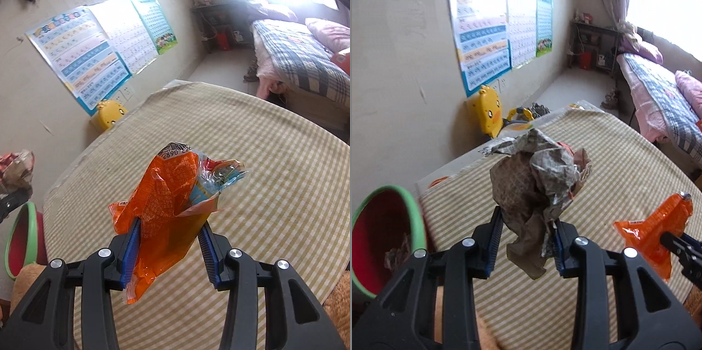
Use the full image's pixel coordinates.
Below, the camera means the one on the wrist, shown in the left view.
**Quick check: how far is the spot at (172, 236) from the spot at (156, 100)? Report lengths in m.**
~0.367 meters.

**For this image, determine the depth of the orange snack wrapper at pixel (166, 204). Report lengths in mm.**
~104 millimeters.

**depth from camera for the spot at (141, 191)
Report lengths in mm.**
~112 millimeters.

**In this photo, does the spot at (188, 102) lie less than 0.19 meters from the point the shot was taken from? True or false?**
False.

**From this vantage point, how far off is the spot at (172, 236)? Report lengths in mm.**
~105 millimeters.

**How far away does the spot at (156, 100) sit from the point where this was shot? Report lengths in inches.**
~15.3 inches.

